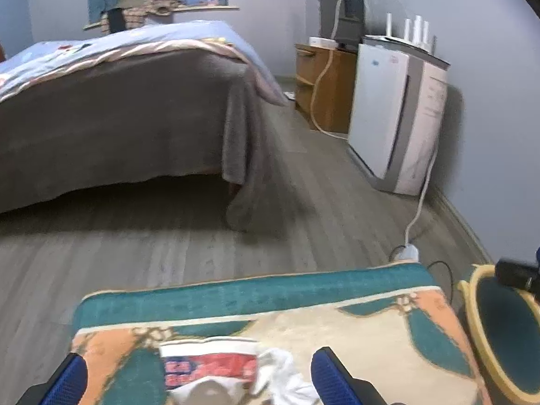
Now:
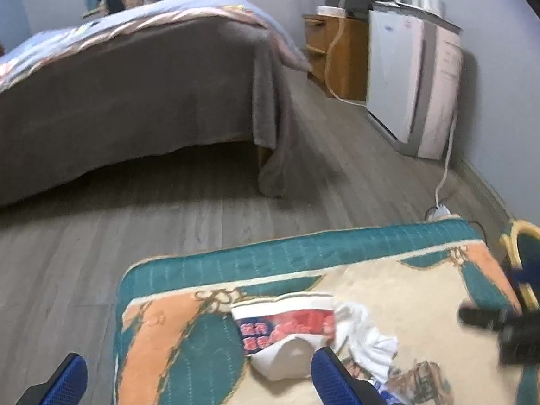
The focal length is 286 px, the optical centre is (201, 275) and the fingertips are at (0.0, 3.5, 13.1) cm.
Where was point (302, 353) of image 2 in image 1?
[217, 393]
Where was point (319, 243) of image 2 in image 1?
[256, 288]
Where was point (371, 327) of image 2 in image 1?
[294, 373]
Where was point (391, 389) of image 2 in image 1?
out of view
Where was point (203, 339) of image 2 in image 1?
[135, 371]
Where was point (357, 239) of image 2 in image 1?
[295, 285]
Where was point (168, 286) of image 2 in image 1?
[111, 319]
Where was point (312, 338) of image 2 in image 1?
[227, 381]
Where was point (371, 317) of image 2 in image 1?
[297, 363]
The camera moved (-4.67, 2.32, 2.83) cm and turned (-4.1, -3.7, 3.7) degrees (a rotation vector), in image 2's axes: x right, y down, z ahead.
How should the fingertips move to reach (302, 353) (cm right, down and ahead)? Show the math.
Match in image 1: (217, 393)
Lens distortion: too large to triangulate
Estimated depth ≈ 21.6 cm
Right of the camera ≈ 8.3 cm
Down from the camera ≈ 6.4 cm
Offset = (right, down, depth) − fingertips = (8.3, 6.4, 21.6) − (0.0, 3.5, 13.1) = (8.3, 2.9, 8.5) cm
Between the fingers? no
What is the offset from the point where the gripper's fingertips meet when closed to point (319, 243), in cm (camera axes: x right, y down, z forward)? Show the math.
Match in image 1: (256, 288)
Lens distortion: too large to triangulate
Estimated depth ≈ 30.6 cm
Right of the camera ≈ 13.5 cm
Down from the camera ≈ -3.7 cm
Offset = (right, down, depth) − fingertips = (13.5, -3.7, 30.6) − (0.0, 3.5, 13.1) = (13.5, -7.2, 17.5) cm
Between the fingers? no
